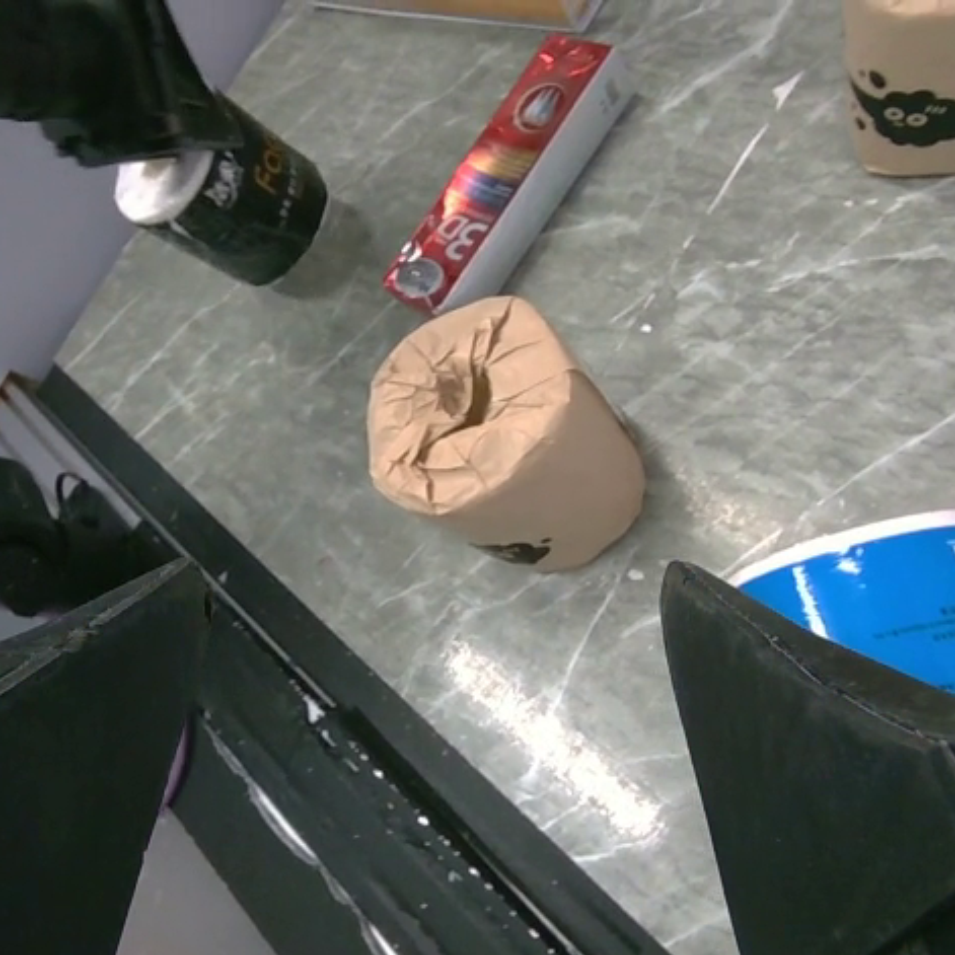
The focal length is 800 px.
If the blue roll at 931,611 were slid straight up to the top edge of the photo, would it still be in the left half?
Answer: No.
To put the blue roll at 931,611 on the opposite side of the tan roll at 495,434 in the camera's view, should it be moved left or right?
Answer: Left.
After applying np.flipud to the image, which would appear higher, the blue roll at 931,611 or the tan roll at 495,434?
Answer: The blue roll.
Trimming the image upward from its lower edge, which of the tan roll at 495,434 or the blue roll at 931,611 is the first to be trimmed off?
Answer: The blue roll.
